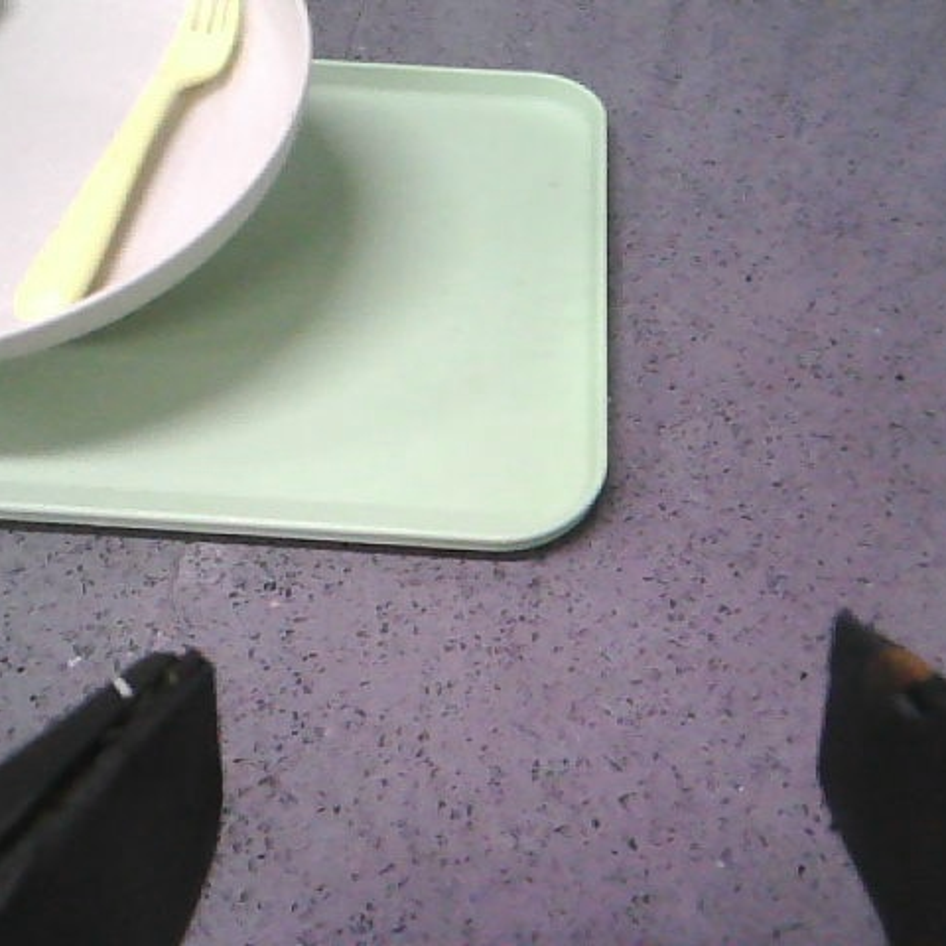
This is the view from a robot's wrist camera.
The arm brings its fingertips to the yellow fork at (60, 274) by translating the gripper 14.9cm left, 1.1cm up and 22.6cm forward.
Along the gripper's pointing direction, the light green tray at (379, 369) lies ahead of the fingertips by 23.8cm.
To grasp the light green tray at (379, 369), the jaws have to slide left.
